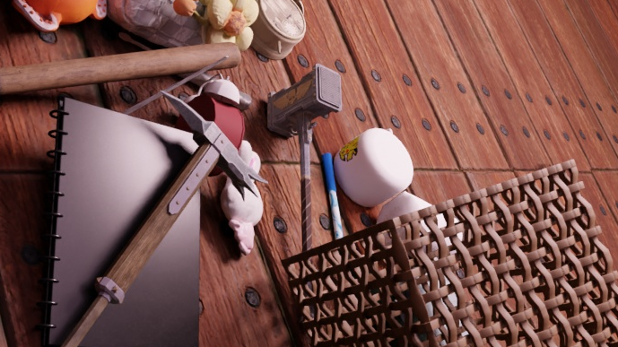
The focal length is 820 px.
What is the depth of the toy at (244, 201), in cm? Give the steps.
Opposite edges: (241, 142), (249, 253)
Real size ≈ 12.5 cm
Size in pixels = sqrt((249 - 241)^2 + (253 - 142)^2) = 111 px
Depth = focal length * real size / size in pixels = 820 * 12.5 / 111 = 92.3 cm
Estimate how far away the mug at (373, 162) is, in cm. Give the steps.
Opposite edges: (340, 187), (405, 147)
Real size ≈ 10.3 cm
Size in pixels = sqrt((405 - 340)^2 + (187 - 147)^2) = 76 px
Depth = focal length * real size / size in pixels = 820 * 10.3 / 76 = 111.1 cm
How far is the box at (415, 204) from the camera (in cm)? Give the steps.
Opposite edges: (381, 207), (452, 244)
Real size ≈ 10.8 cm
Size in pixels = sqrt((452 - 381)^2 + (244 - 207)^2) = 80 px
Depth = focal length * real size / size in pixels = 820 * 10.8 / 80 = 110.7 cm
